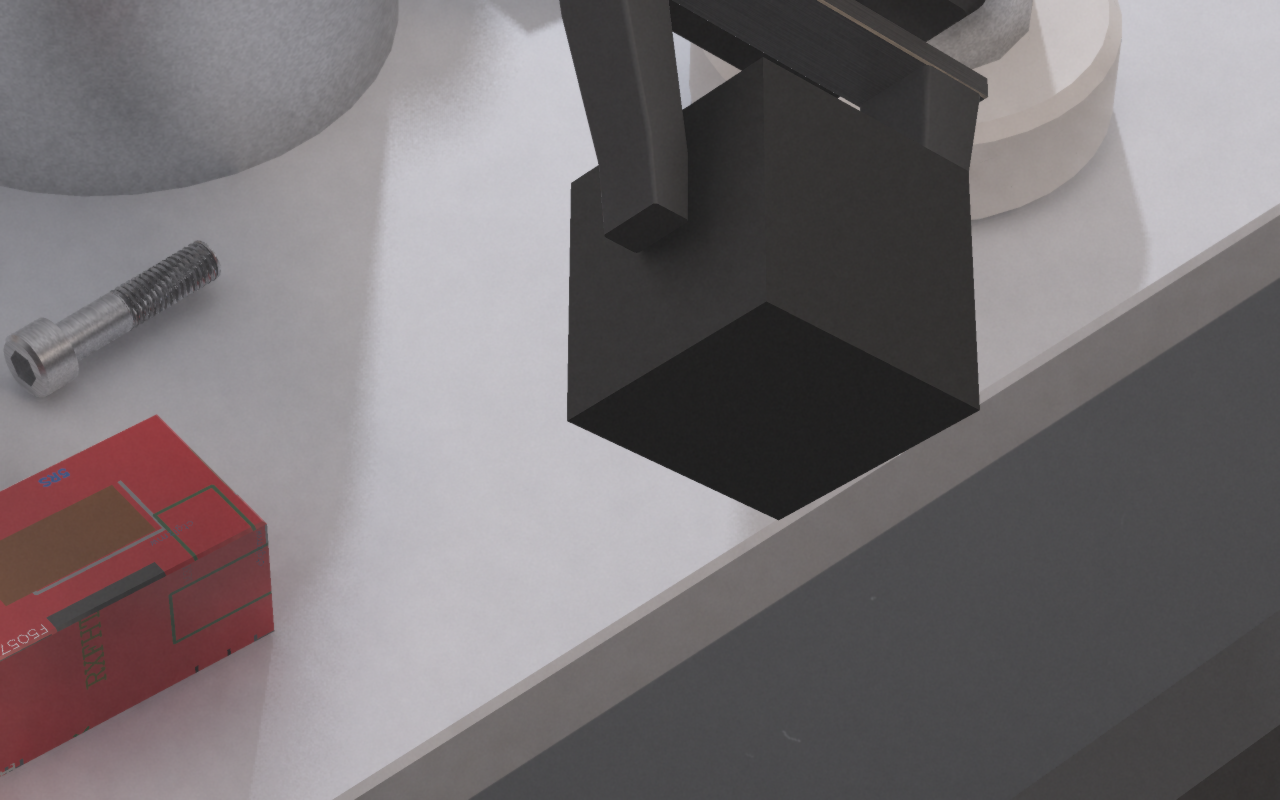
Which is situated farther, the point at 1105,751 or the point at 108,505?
the point at 108,505

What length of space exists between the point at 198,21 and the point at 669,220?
32.7cm

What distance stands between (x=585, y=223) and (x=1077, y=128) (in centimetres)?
32.5

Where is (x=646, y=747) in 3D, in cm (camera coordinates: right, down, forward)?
(0.3, 15.4, 178.4)

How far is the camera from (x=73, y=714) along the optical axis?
962mm

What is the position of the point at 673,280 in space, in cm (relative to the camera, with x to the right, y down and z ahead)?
(0.7, -2.3, 78.2)

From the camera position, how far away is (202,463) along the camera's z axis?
38.65 inches

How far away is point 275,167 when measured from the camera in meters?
1.12

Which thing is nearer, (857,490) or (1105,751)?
(1105,751)

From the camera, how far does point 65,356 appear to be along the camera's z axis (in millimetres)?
1046

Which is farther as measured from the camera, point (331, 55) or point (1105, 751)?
point (331, 55)

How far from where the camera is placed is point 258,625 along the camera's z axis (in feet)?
3.24

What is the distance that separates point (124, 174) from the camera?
3.641ft

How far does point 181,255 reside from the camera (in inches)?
42.28

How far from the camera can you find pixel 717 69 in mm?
1110

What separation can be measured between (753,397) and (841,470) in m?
0.03

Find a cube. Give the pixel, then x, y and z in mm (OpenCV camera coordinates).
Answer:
(780, 300), at (26, -19, 759)

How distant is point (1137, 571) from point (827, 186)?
1109mm
